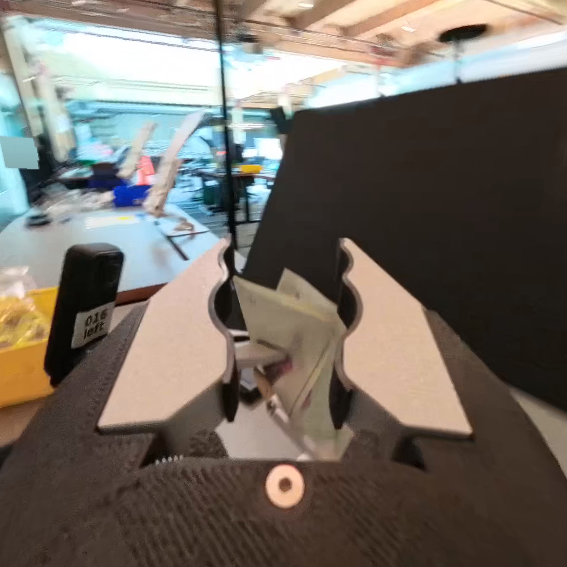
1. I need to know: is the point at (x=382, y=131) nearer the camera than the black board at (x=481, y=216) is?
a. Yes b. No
b.
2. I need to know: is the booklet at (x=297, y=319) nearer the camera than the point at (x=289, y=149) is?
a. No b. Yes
b.
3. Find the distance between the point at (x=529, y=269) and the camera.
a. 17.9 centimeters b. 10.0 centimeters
a.
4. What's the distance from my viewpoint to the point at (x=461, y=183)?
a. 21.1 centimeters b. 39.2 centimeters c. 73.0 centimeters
a.
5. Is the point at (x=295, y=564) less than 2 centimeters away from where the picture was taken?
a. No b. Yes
a.
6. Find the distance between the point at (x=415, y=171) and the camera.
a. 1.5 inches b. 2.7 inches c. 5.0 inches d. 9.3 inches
d.
